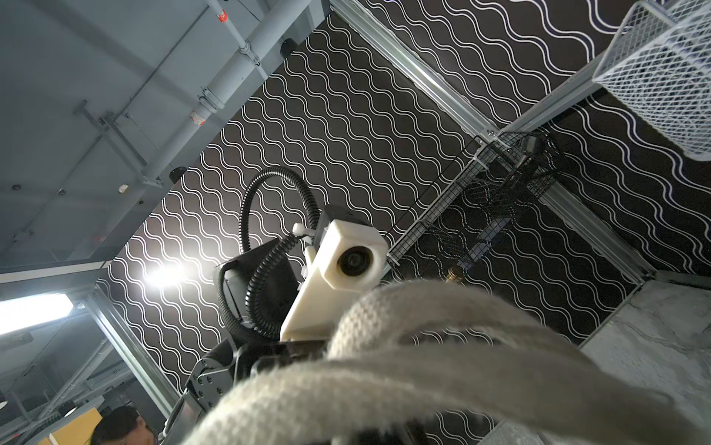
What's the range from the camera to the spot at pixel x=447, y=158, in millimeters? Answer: 608
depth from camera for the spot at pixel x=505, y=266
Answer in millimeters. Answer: 588
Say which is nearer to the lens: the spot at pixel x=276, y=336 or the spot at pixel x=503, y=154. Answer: spot at pixel x=276, y=336
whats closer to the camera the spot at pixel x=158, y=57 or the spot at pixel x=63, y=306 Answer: spot at pixel x=63, y=306
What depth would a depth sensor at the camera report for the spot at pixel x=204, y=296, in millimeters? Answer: 655
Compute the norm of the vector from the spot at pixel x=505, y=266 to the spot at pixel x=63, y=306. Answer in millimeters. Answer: 1060
